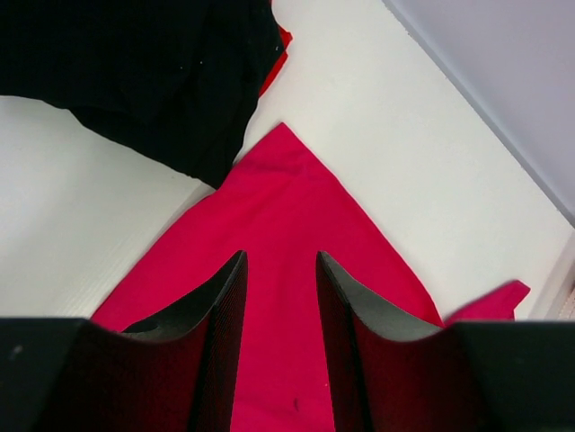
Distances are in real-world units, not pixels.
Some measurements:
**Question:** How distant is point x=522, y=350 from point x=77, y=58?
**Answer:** Around 38 centimetres

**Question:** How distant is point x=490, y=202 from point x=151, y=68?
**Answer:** Around 58 centimetres

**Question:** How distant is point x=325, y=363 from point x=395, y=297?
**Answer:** Around 14 centimetres

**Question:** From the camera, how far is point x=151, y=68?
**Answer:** Around 31 centimetres

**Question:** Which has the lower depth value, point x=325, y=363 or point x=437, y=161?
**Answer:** Point x=325, y=363

